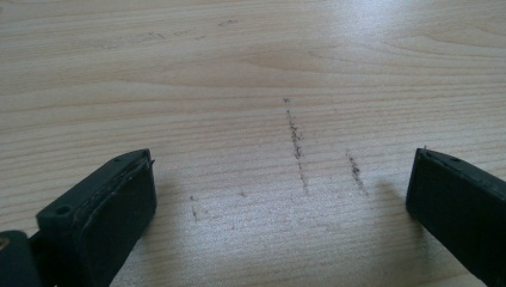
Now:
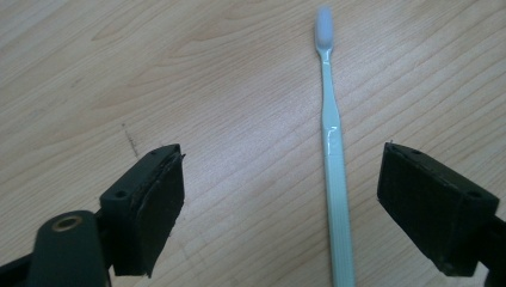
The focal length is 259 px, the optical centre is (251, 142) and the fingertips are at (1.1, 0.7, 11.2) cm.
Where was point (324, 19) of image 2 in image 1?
out of view
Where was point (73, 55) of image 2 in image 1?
out of view
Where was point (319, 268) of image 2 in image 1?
out of view
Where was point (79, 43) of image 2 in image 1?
out of view
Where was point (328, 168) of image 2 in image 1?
out of view
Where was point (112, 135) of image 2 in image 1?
[262, 108]
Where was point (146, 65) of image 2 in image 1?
[343, 38]
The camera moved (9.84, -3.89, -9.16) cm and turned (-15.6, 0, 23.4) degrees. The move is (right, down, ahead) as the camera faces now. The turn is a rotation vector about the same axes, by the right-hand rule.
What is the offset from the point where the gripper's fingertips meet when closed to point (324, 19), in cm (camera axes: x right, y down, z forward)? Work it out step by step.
Match in image 1: out of view, so can't triangulate
Estimated depth ≈ 17.4 cm
Right of the camera = (x − centre x) × depth ÷ focal length = (324 − 251) × 17.4 ÷ 259 = 4.9 cm
Down from the camera = (y − centre y) × depth ÷ focal length = (19 − 142) × 17.4 ÷ 259 = -8.3 cm
Offset = (right, down, depth) − fingertips = (4.9, -8.3, 17.4) − (1.1, 0.7, 11.2) = (3.8, -9.0, 6.2) cm
Between the fingers? no
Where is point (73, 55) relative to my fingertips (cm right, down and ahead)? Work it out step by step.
Match in image 1: out of view, so can't triangulate
Estimated depth ≈ 21.3 cm
Right of the camera ≈ -14.8 cm
Down from the camera ≈ -7.3 cm
Offset = (right, down, depth) − fingertips = (-14.8, -7.3, 21.3) − (1.1, 0.7, 11.2) = (-15.9, -8.0, 10.1) cm
Between the fingers? no
